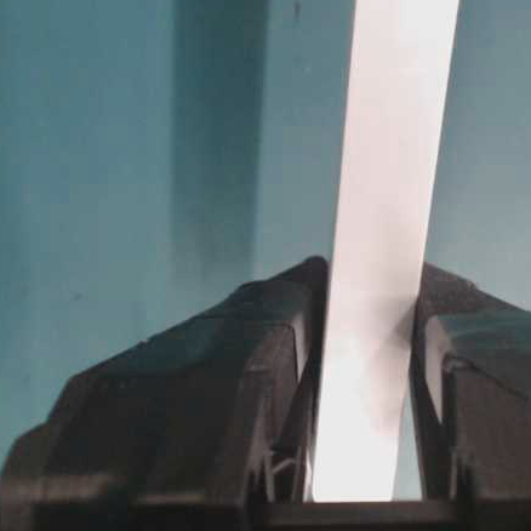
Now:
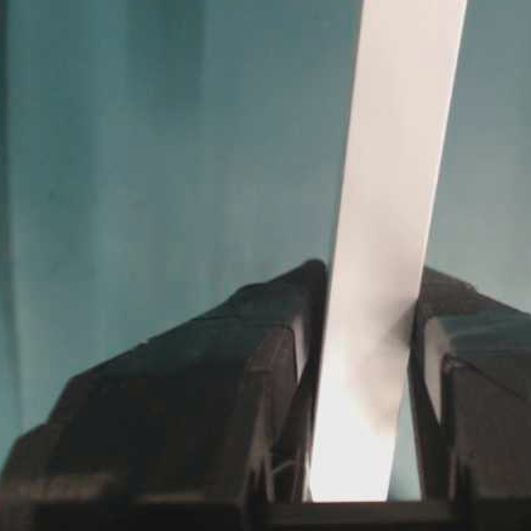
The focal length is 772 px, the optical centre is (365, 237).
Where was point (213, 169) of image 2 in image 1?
[171, 221]
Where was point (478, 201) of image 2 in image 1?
[508, 252]
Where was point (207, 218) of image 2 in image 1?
[166, 284]
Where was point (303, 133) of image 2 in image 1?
[283, 173]
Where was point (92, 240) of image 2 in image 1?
[22, 316]
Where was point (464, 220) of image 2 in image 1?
[491, 276]
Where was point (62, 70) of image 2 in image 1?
out of view
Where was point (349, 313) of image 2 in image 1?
moved
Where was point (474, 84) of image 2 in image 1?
[499, 103]
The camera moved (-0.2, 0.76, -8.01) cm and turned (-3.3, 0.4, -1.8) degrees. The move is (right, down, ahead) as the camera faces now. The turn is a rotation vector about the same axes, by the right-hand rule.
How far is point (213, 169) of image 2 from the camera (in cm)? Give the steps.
In image 1: (171, 221)
Lens distortion: small
Without the rotation = (171, 221) rotated by (3.3, -0.4, 1.8) degrees = (166, 170)
Disparity in x = 166 - 213 = -47 px
Pixels from centre = 166 - 365 = -199 px
Depth = (focal length * move right - pixels from centre * move ahead) / disparity = (772 * (-0.2) - (-199) * (-8.01)) / (-47) = (-154.4 - 1593.99) / (-47) = -1748.39 / (-47) = 37.2 cm
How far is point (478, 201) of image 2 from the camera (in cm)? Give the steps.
In image 1: (508, 252)
Lens distortion: small
Without the rotation = (508, 252) rotated by (3.3, -0.4, 1.8) degrees = (503, 212)
Disparity in x = 503 - 478 = 25 px
Pixels from centre = 503 - 365 = 138 px
Depth = (focal length * move right - pixels from centre * move ahead) / disparity = (772 * (-0.2) - 138 * (-8.01)) / 25 = (-154.4 - (-1105.38)) / 25 = 950.98 / 25 = 38.0 cm
